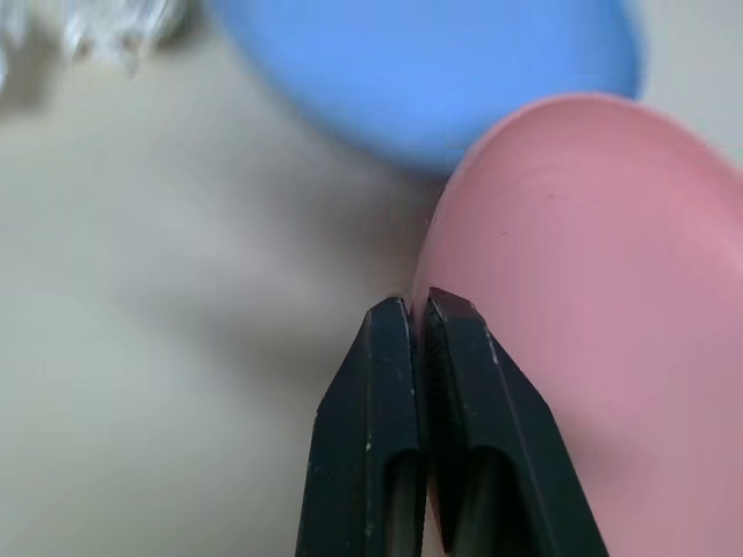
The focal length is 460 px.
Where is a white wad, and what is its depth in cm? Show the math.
Location: (114, 31)
Edges: (63, 36), (168, 36)
Apparent size = 168 - 63 = 105 px
True size ≈ 3.5 cm
Distance from the camera = focal length · true size / apparent size = 460 · 3.5 / 105 = 15.3 cm
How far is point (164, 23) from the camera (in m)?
0.163
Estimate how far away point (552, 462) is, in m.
0.059
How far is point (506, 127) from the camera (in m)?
0.134
